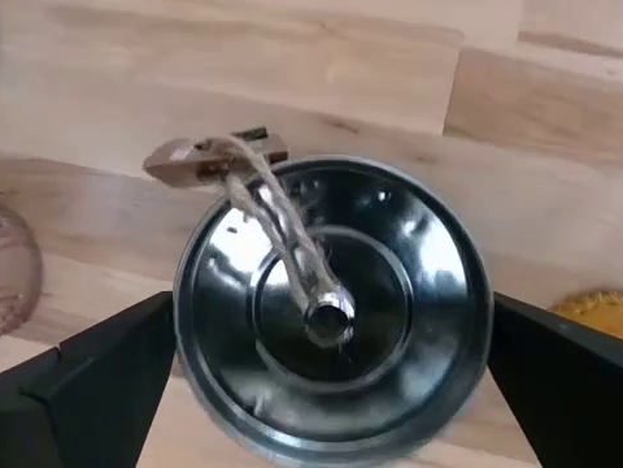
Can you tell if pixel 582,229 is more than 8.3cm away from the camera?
yes
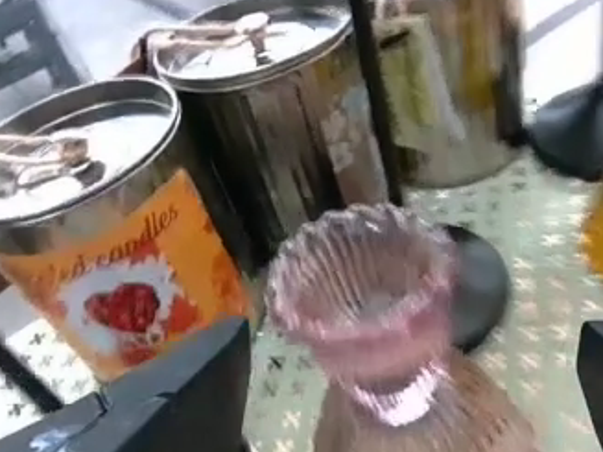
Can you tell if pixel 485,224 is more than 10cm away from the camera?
yes
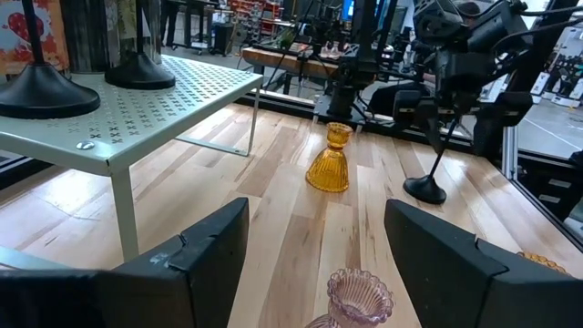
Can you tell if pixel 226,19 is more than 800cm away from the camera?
no
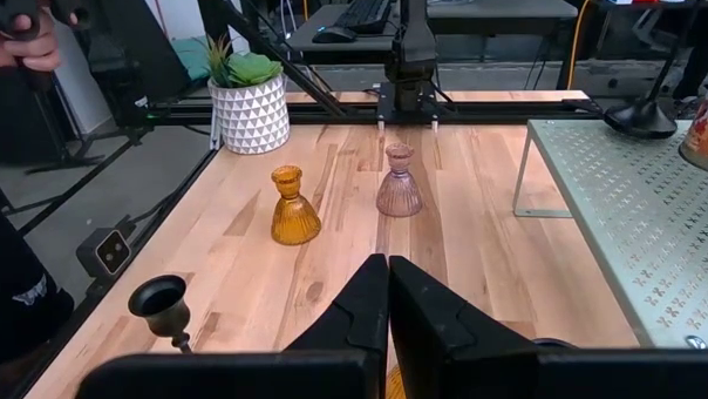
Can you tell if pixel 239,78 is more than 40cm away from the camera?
yes
